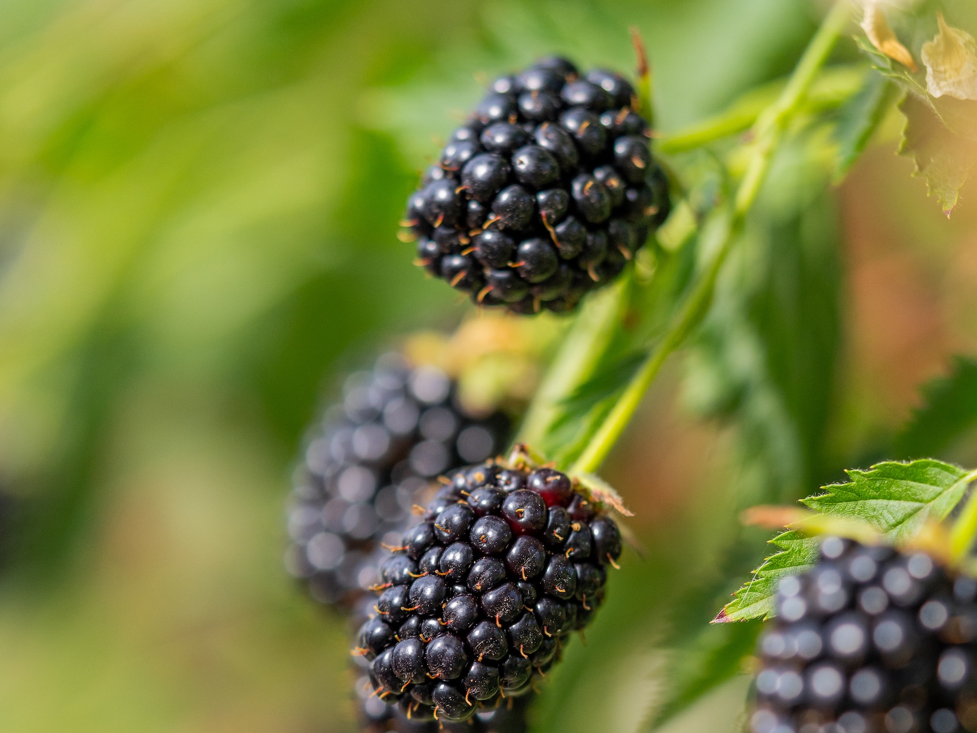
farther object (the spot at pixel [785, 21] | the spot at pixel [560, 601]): The spot at pixel [785, 21]
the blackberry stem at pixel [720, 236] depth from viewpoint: 18.7 centimeters
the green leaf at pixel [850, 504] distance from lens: 15.8 centimeters
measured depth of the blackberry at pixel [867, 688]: 14.6 centimeters
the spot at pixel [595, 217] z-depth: 16.9 centimeters
